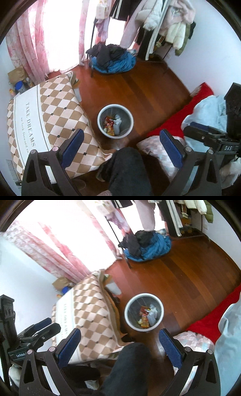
Depth-wise, the brown-and-white checkered cloth located at [49, 114] or the red-orange snack wrapper located at [108, 125]: which comes first?
brown-and-white checkered cloth
What is the Euclidean distance between the red-orange snack wrapper located at [108, 125] and the red blanket located at [177, 119], in cm? Digits only.
58.8
Range to the round grey trash bin located at [102, 114], in cm? Digits only.
62.7
Range to the surface at [62, 161], in cm? Digits only.
5.9
Distance from the brown-and-white checkered cloth located at [49, 114] to the round grey trash bin located at [102, 114], in cm? Digits only.
35.4
What's the 3D distance the surface at [52, 151] to the surface at [88, 83], in cm? Digits only.
101.1
Work out how far the surface at [52, 151] is from the camera's viewpoint. [cm] Digits only.
6.3
distance camera the red blanket located at [177, 119]
[cm] Digits only.
67.8
